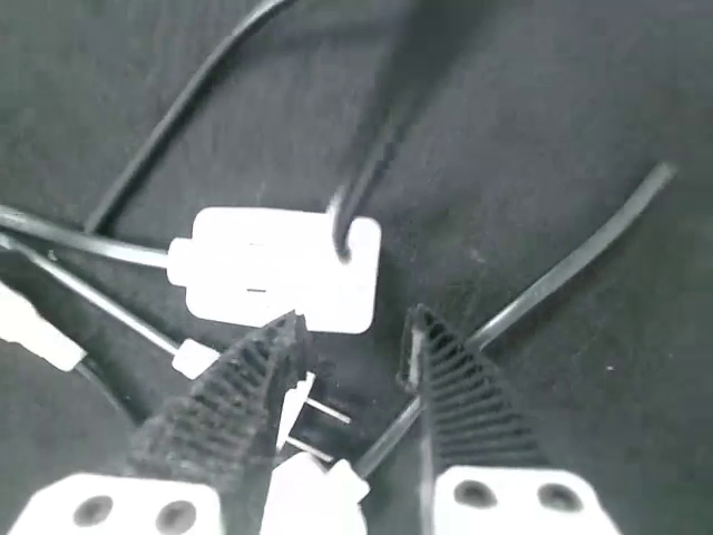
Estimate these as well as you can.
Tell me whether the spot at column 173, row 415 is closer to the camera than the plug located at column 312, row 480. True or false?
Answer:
true
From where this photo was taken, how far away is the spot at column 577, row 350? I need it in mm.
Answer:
156 millimetres
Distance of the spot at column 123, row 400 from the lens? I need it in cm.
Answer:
15.3 centimetres
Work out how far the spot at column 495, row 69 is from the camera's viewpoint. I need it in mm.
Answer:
149 millimetres
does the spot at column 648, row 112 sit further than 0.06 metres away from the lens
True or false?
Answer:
true
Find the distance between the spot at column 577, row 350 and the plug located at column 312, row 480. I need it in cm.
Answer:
9.0 centimetres
